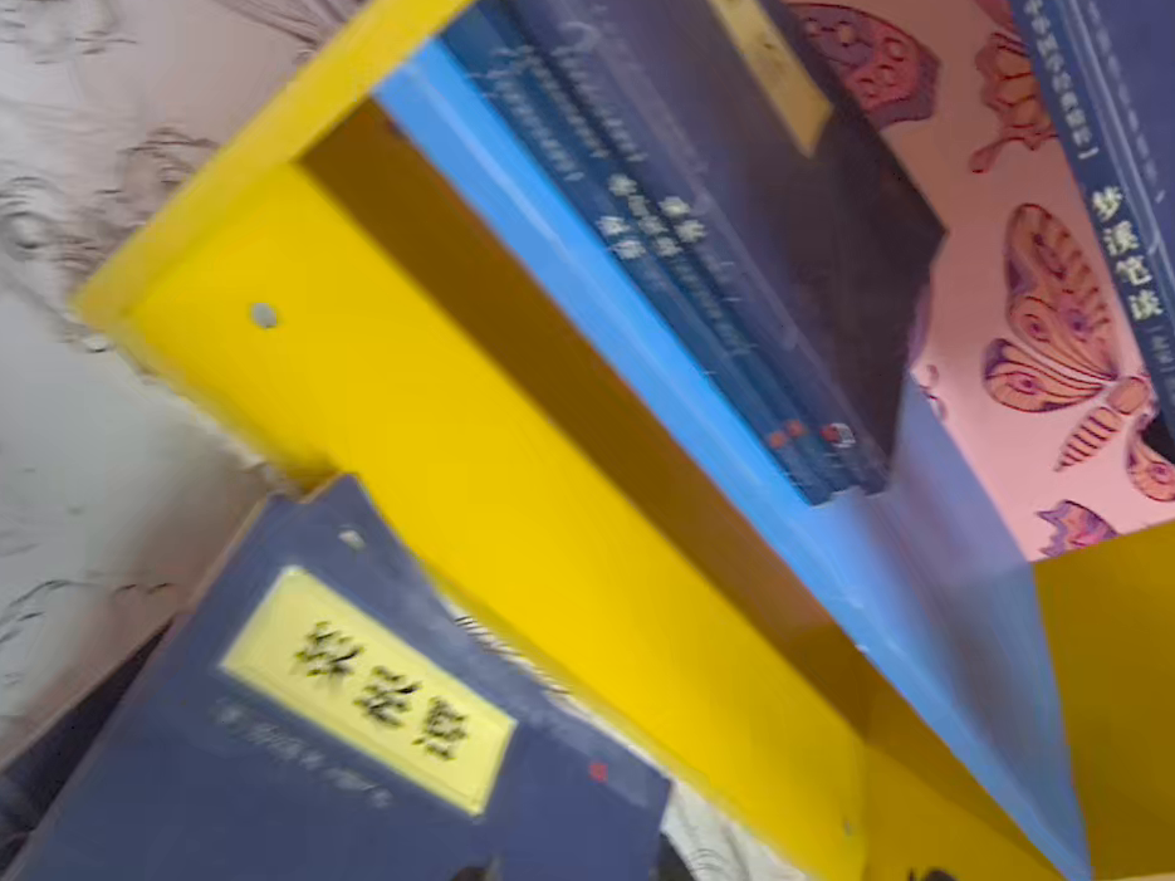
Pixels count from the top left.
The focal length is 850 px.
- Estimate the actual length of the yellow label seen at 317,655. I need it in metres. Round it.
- ~0.09 m
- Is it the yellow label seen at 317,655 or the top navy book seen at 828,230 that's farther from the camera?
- the top navy book
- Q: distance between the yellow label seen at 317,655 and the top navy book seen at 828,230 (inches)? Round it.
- ~8 in
